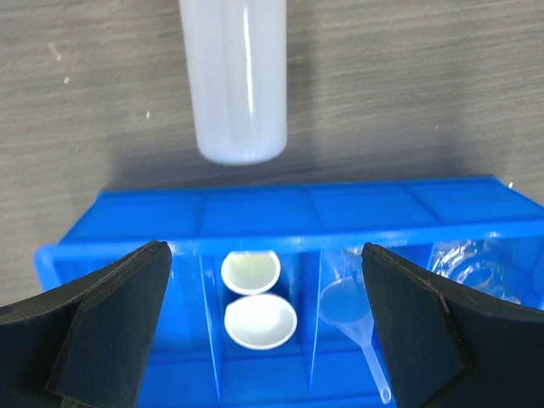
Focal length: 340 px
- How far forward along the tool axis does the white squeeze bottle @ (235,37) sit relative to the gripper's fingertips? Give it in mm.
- roughly 97 mm
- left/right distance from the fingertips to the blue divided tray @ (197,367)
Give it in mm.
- left by 71 mm
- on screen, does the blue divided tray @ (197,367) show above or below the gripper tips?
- below
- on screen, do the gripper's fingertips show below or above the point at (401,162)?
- below
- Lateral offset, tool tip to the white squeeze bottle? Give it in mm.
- left by 16 mm
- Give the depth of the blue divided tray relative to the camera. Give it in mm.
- roughly 327 mm
